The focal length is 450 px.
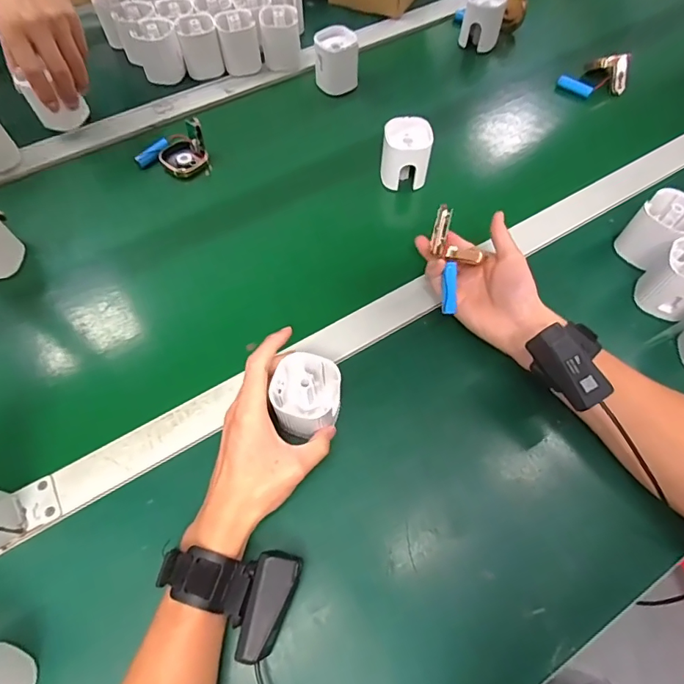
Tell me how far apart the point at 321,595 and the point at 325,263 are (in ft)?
1.52

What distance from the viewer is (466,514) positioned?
0.39m

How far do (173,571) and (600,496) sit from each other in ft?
1.16

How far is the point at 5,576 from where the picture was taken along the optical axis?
1.163 ft

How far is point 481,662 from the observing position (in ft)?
1.10

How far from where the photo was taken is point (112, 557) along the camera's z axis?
38.6 cm

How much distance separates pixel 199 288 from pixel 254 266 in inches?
3.41

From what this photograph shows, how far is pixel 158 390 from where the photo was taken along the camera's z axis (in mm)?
611

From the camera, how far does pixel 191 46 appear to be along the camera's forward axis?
635mm

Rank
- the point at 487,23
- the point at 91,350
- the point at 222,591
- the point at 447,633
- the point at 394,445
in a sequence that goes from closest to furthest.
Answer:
the point at 222,591 → the point at 447,633 → the point at 394,445 → the point at 91,350 → the point at 487,23

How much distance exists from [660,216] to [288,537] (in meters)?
0.48

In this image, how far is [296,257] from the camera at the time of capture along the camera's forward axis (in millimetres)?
694

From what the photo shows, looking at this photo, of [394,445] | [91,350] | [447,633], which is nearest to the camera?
[447,633]

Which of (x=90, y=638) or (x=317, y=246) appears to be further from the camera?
(x=317, y=246)

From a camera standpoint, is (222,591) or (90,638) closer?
(222,591)

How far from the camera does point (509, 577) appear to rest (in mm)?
363

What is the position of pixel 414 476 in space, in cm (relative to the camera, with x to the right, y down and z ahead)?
(6.5, 12.1, 40.6)

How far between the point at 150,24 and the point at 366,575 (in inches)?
29.46

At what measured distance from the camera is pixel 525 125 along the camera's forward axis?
123.7 centimetres

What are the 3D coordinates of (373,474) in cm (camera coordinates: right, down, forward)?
(2.8, 11.9, 40.6)

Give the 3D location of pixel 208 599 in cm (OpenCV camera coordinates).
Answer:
(-9.1, 17.4, 30.5)

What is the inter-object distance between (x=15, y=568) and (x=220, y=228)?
46.9cm

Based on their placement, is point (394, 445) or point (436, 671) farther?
point (394, 445)
